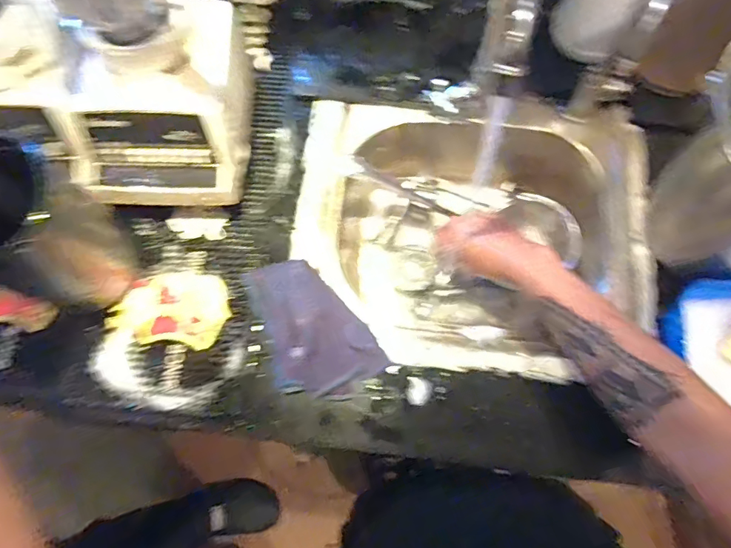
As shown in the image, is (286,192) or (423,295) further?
(423,295)

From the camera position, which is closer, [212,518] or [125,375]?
[125,375]

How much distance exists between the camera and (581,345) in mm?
443

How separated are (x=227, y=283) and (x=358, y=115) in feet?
0.88

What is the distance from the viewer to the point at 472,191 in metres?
0.71

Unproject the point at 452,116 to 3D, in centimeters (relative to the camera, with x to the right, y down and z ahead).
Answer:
(10.5, -18.9, 58.1)

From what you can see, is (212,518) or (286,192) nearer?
(286,192)

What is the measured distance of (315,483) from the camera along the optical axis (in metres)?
1.39

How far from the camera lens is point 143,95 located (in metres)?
0.51

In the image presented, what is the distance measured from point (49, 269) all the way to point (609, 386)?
528 millimetres

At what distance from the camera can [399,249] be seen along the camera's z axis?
689mm

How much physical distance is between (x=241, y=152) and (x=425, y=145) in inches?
11.31

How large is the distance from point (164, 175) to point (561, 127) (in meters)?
0.48

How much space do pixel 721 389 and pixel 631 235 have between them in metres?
0.18

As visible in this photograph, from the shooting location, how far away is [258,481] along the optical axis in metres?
1.33

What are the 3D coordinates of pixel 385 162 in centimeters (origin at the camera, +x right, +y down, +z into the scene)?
(2.9, -16.2, 70.6)

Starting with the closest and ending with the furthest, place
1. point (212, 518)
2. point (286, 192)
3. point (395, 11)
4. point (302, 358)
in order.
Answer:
point (302, 358)
point (286, 192)
point (395, 11)
point (212, 518)

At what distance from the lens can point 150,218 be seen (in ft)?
1.91

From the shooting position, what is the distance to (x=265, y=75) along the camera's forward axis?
0.64m

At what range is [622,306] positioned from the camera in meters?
0.54

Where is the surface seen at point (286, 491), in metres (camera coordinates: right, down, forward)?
(-0.218, 0.607, 1.361)

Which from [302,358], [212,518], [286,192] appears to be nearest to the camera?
[302,358]

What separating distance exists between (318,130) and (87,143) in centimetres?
25.9
